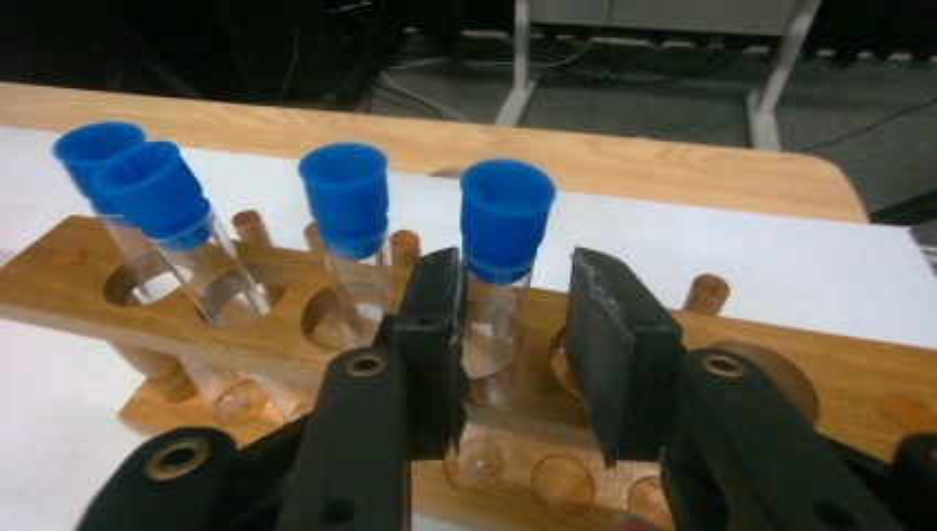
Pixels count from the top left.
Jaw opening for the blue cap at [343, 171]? 0.014 metres
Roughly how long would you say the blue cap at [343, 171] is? 0.022 metres
